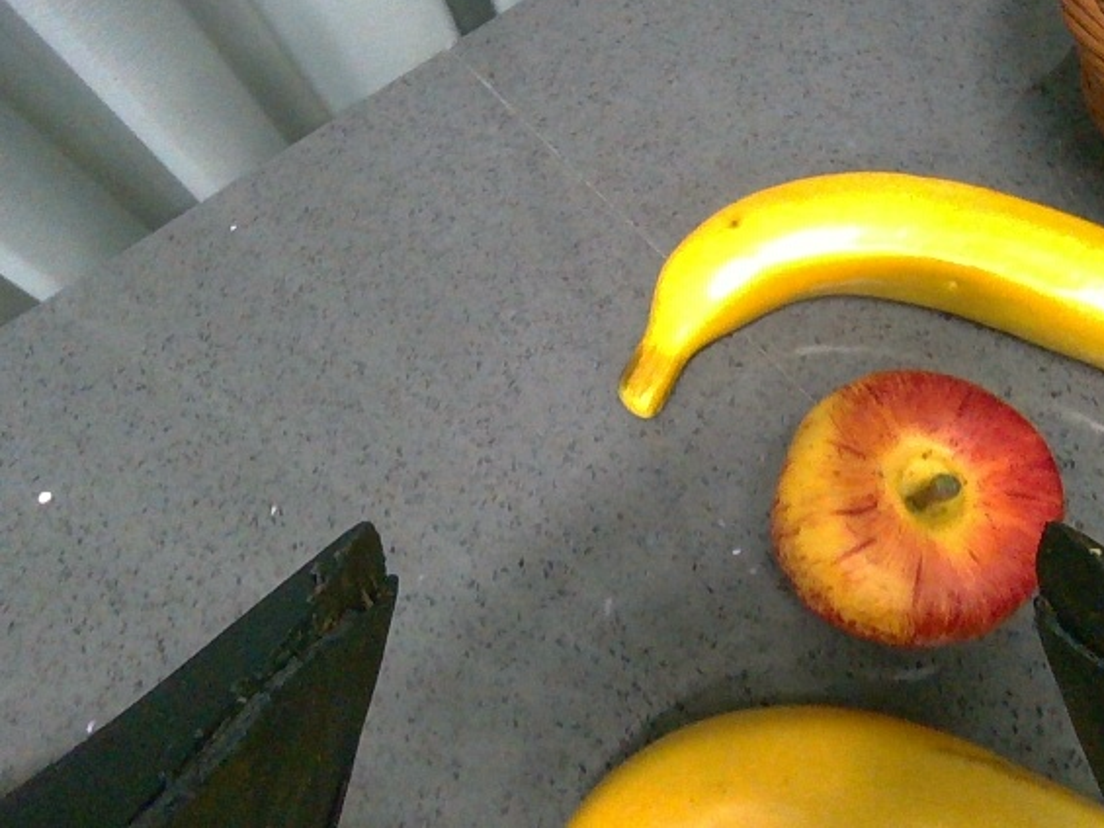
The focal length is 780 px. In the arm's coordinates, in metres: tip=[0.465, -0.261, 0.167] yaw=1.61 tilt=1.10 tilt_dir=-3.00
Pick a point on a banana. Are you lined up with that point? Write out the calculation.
Banana: at (1019, 266)
Spot straight below the gripper: (744, 713)
Error right in the image ≈ 0.093 m
Error up in the image ≈ 0.117 m
Image right, in the arm's axes = (cos(yaw), sin(yaw)) = (cos(1.61), sin(1.61)) = (-0.039, 0.999)
Image up, in the arm's axes = (-sin(yaw), cos(yaw)) = (-0.999, -0.039)
Move = error right × image right + error up × image up = 0.093 × (-0.039, 0.999) + 0.117 × (-0.999, -0.039) = (-0.121, 0.088) m
Target = tip + move = (0.465, -0.261) + (-0.121, 0.088) = (0.344, -0.173) m
Length of the move = √((-0.121)² + 0.088²) = 0.150 m
Lined up (within 0.02 m)? 0.150 ≥ 0.02, so no
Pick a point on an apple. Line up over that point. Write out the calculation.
Apple: at (919, 487)
Spot straight below the gripper: (744, 713)
Error right in the image ≈ 0.048 m
Error up in the image ≈ 0.042 m
Image right, in the arm's axes = (cos(yaw), sin(yaw)) = (cos(1.61), sin(1.61)) = (-0.039, 0.999)
Image up, in the arm's axes = (-sin(yaw), cos(yaw)) = (-0.999, -0.039)
Move = error right × image right + error up × image up = 0.048 × (-0.039, 0.999) + 0.042 × (-0.999, -0.039) = (-0.044, 0.046) m
Target = tip + move = (0.465, -0.261) + (-0.044, 0.046) = (0.421, -0.215) m
Length of the move = √((-0.044)² + 0.046²) = 0.064 m
Already lined up (within 0.02 m)? 0.064 ≥ 0.02, so no
